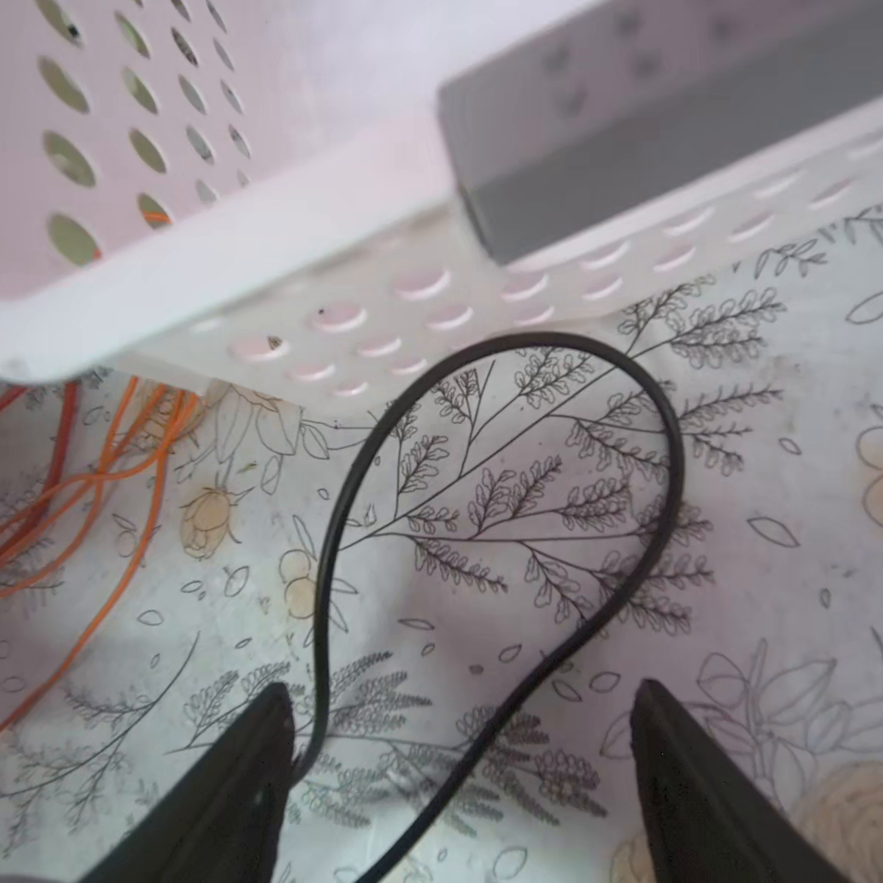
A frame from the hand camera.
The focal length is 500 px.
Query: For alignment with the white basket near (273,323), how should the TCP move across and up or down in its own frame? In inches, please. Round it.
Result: You'd move 1 in left and 3 in up.
